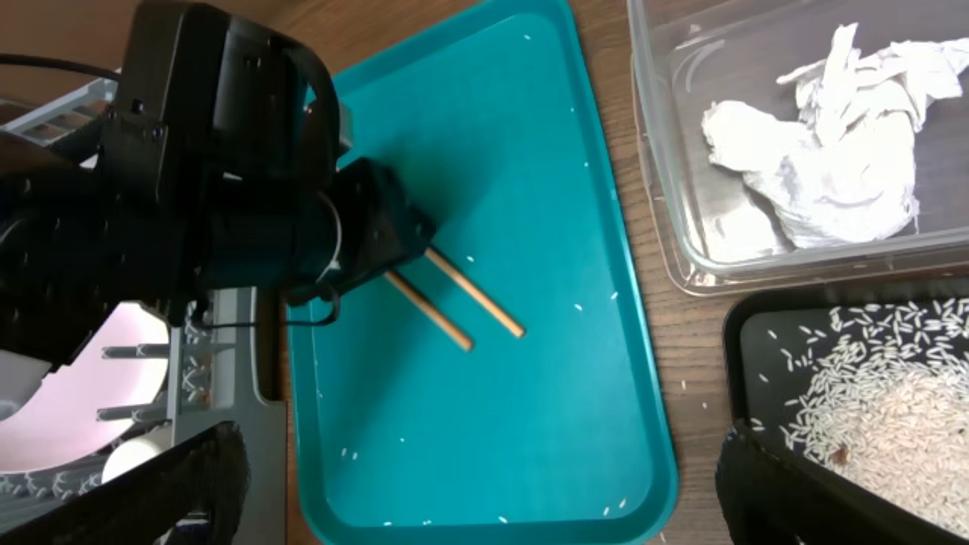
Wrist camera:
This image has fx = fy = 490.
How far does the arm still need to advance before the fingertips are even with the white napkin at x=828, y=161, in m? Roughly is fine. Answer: About 0.19 m along the axis.
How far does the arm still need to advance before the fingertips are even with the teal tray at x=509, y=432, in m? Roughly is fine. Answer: About 0.20 m along the axis.
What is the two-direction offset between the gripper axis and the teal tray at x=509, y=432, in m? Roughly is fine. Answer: It's 0.02 m to the right and 0.18 m down.
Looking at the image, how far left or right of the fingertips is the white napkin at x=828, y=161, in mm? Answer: Around 184 mm to the right.
